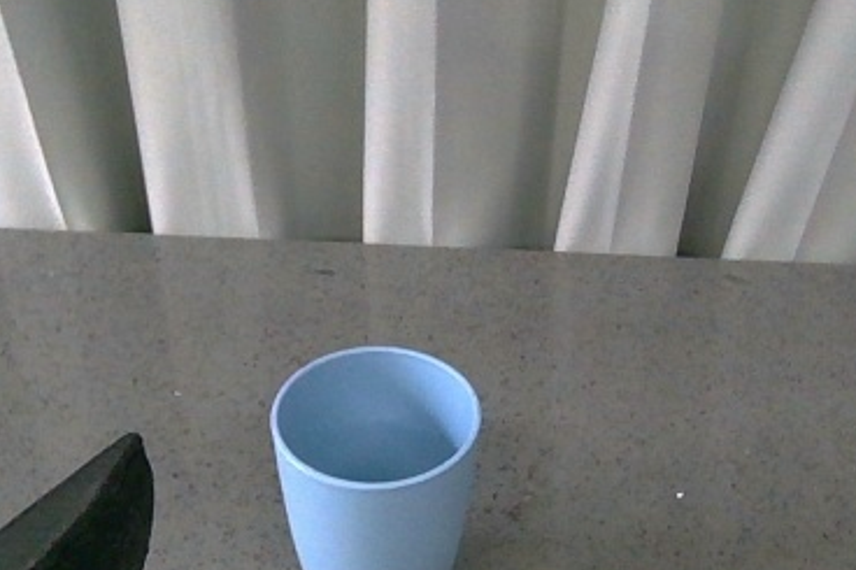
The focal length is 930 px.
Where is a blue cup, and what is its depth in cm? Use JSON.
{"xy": [375, 489], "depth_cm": 30.9}
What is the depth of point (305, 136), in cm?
63.6
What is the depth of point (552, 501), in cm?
45.0
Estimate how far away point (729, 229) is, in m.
0.654
